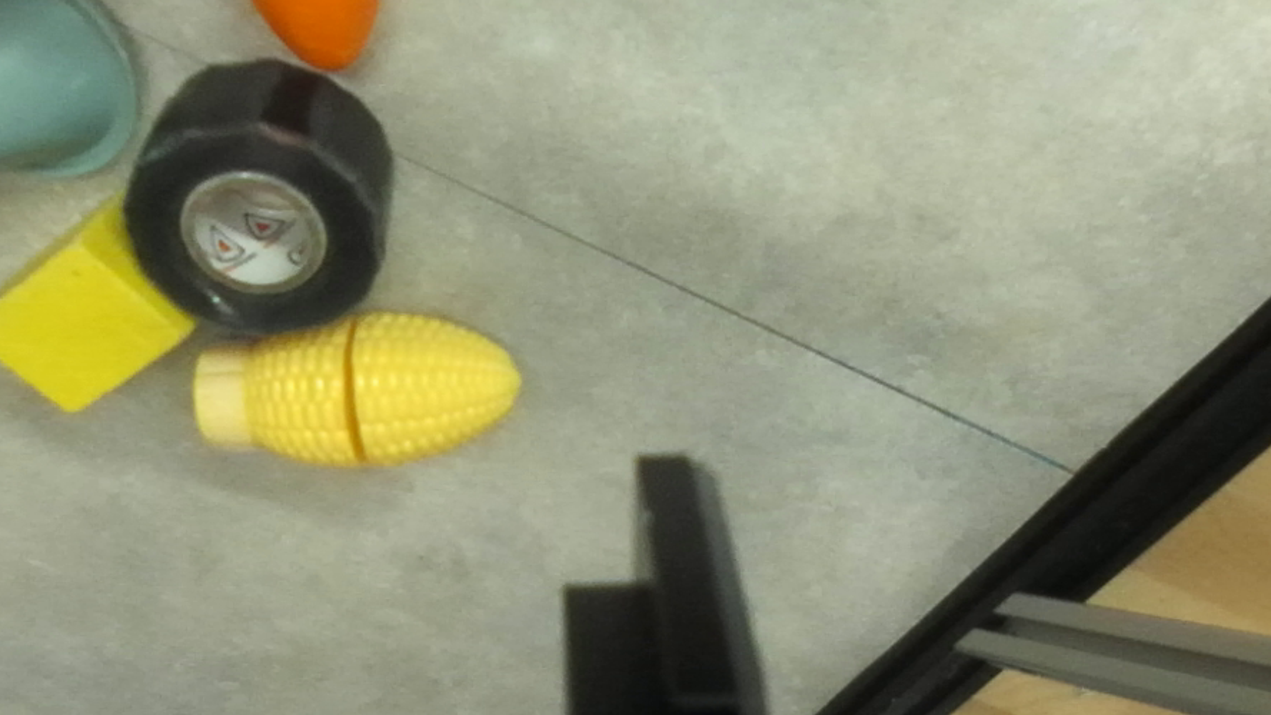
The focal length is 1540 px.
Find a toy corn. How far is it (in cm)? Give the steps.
Location: (366, 391)
Endpoints: (193, 388), (519, 388)
Size in pixels = 519 - 193 = 326 px
True size ~ 7.9 cm
Distance from the camera = focal length * true size / size in pixels = 1540 * 7.9 / 326 = 37.3 cm
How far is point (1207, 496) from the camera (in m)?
0.39
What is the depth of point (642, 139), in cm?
35.1
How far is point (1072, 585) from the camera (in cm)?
42.5
